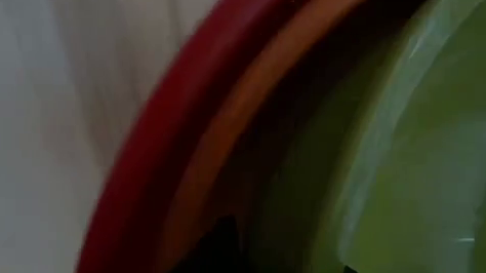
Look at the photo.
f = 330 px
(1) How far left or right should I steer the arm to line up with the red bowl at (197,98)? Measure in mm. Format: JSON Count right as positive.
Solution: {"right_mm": -14}
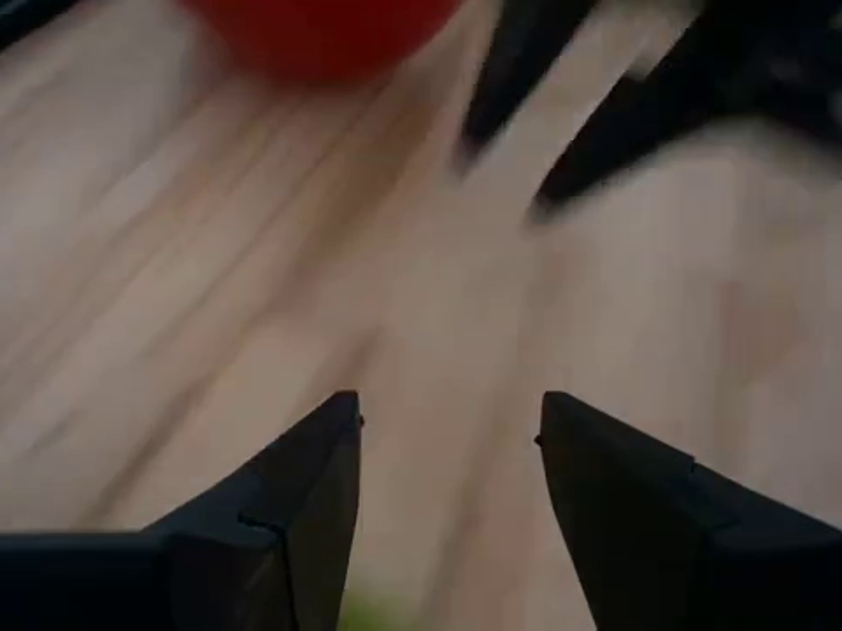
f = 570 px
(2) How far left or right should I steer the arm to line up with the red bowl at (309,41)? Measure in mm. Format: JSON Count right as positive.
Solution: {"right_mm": -69}
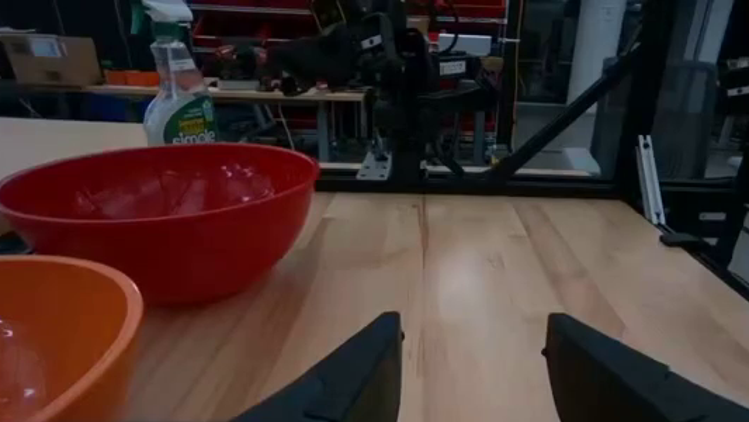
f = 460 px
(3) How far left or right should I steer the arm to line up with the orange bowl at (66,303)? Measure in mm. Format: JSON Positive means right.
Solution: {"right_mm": -219}
